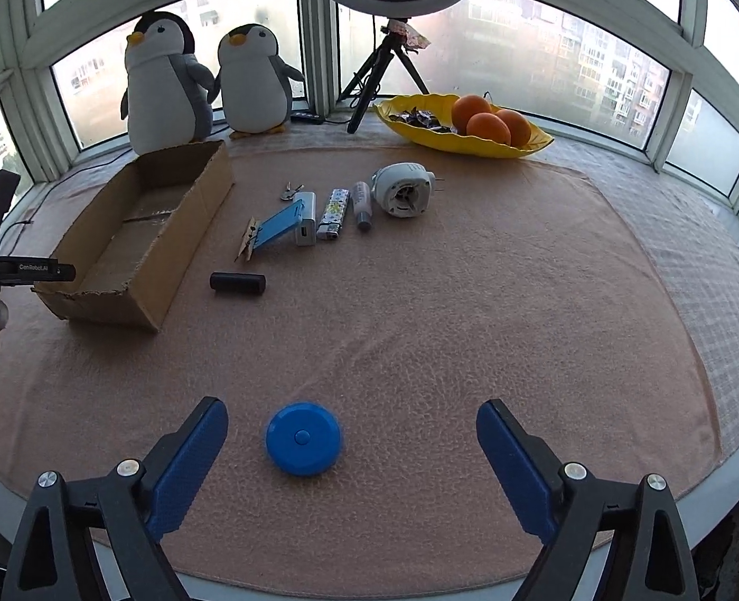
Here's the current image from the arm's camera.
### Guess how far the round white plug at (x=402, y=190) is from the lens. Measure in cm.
35.1

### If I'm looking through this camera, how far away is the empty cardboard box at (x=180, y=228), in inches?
10.9

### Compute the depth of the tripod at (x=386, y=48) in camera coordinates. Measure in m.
0.421

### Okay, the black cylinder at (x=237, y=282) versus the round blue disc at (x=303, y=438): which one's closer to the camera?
round blue disc

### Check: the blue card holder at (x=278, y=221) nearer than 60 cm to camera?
Yes

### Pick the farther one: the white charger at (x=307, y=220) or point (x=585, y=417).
white charger at (x=307, y=220)

